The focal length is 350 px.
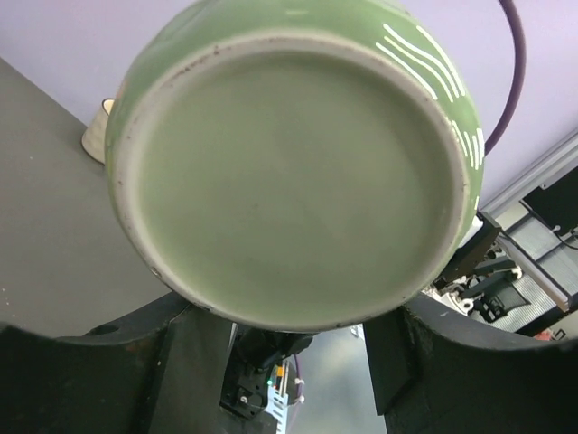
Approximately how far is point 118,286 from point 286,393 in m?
0.30

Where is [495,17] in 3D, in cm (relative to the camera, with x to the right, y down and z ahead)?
(35.1, -34.8, 60.7)

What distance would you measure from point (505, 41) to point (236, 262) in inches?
29.10

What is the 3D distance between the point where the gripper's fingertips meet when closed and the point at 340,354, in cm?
64.4

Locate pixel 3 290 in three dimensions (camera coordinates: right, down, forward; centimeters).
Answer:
(-29.9, 7.5, 35.9)

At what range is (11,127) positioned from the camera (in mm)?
522

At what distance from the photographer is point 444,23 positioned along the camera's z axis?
61.5 cm

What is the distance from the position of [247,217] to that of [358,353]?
78.6 cm

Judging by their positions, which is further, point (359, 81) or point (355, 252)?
point (355, 252)

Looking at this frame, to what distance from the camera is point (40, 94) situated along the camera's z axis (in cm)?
62.6

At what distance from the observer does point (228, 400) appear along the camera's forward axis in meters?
0.45

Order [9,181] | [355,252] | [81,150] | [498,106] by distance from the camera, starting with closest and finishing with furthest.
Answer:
1. [355,252]
2. [9,181]
3. [81,150]
4. [498,106]

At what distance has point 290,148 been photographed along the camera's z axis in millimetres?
72

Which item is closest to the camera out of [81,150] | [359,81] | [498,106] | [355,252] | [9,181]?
[359,81]

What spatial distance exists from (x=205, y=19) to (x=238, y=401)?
1.579 feet

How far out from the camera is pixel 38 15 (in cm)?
64.5

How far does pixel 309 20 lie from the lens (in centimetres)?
5.8

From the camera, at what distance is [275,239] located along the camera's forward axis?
8.2 centimetres

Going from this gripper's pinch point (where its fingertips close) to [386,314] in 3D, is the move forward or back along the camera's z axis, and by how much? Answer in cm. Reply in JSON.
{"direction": "back", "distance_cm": 5.0}

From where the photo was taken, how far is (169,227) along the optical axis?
80mm

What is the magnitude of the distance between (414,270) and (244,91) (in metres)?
0.06

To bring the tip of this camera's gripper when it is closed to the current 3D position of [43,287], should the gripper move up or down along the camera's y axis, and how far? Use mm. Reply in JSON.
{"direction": "down", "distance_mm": 59}

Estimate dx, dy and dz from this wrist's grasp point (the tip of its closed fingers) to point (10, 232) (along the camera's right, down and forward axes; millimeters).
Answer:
(-332, -1, 258)

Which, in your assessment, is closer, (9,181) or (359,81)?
(359,81)

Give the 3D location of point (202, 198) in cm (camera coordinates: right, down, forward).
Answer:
(-2.0, -0.4, 7.8)

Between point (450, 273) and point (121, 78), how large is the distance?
68.3cm

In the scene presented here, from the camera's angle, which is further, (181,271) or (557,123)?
(557,123)
